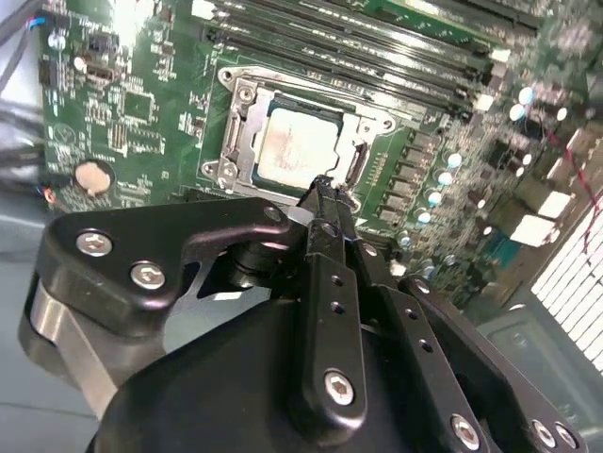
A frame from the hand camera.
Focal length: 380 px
Taking the spot at (138, 349) as the reference, the spot at (350, 138) is farther away by 14.5 cm.
The distance between the camera and the cpu cover at (239, 125) comes out to 20.9 cm.
Between the spot at (546, 39) and the spot at (393, 347), the one closer to the camera is the spot at (393, 347).
The camera sees the spot at (549, 430) at a depth of 7.9 cm.
The distance from the camera to the spot at (325, 385) is 6.1 cm.
The range from the camera to the spot at (62, 327) is 6.9 cm.
